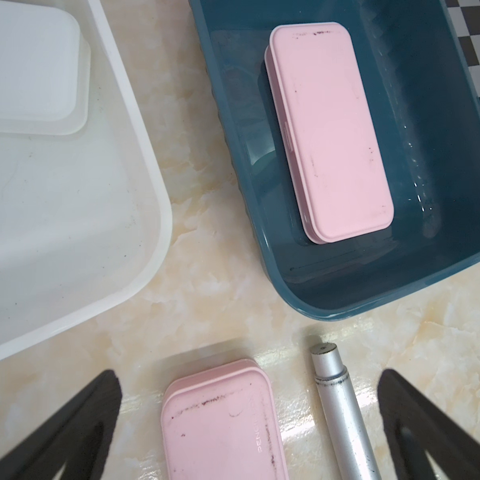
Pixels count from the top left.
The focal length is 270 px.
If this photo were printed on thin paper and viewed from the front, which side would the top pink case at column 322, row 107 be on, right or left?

right

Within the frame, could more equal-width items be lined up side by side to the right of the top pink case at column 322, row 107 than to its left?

no

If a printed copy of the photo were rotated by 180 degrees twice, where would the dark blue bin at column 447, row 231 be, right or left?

right

